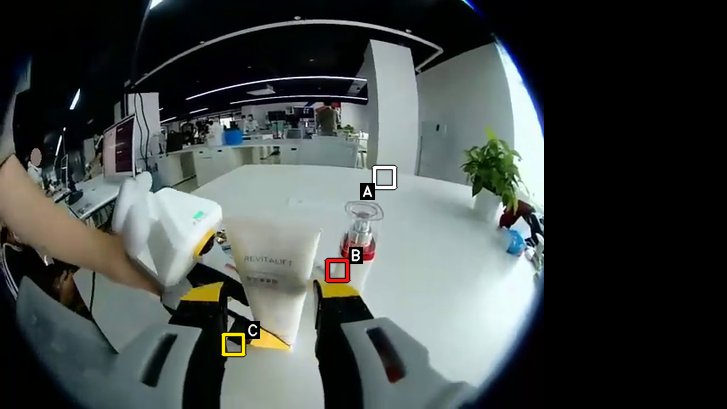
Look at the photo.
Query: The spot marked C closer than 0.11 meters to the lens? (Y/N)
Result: N
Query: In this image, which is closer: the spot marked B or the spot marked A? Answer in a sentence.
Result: The spot marked B sits closer.
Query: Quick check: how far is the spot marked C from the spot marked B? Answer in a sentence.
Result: My estimate is 0.17 meters.
